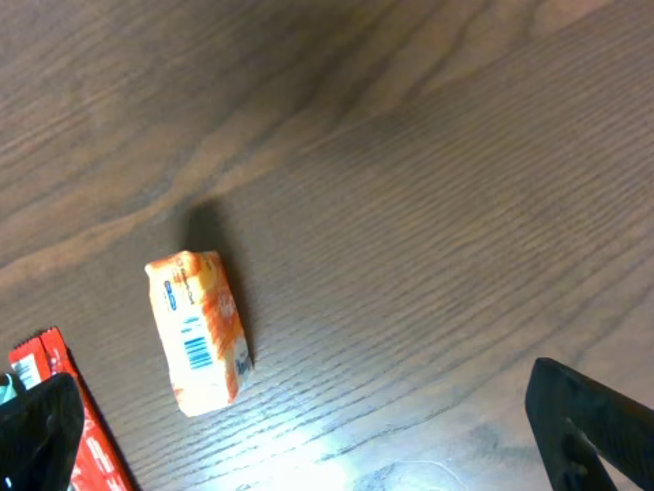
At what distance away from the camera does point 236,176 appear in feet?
0.833

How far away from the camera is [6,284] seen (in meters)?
0.254

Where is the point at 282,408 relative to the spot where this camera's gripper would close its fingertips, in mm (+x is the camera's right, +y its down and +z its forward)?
(-18, 59, 157)

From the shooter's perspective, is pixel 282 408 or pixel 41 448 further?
pixel 282 408

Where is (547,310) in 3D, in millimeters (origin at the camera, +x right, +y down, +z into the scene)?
(120, 35, 251)

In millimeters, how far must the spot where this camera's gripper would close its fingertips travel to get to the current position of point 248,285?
163

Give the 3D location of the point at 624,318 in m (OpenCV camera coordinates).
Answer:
(0.161, 0.040, 0.250)

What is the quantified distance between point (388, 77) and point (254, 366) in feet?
0.598

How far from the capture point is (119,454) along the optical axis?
25.2 cm

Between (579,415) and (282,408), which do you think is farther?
(282,408)

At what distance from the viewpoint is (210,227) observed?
25.4 cm

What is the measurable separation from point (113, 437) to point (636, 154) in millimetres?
337

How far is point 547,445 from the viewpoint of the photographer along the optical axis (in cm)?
9.2

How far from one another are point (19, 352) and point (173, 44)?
207 mm

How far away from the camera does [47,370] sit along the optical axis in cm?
24.9

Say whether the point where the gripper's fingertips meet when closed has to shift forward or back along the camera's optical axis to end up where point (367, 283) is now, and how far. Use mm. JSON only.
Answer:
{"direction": "forward", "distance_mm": 158}

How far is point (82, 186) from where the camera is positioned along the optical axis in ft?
0.836

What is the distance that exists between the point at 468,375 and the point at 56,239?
25.3cm

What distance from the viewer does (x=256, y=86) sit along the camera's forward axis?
25.5cm

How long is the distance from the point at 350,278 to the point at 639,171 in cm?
16.7

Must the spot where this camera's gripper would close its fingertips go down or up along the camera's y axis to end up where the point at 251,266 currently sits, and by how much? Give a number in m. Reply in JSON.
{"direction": "up", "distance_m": 0.022}

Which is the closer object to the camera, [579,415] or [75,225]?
[579,415]

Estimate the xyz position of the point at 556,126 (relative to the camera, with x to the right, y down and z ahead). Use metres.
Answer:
(0.126, -0.066, 0.252)

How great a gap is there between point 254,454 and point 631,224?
24.5cm

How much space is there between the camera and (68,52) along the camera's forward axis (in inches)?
10.09
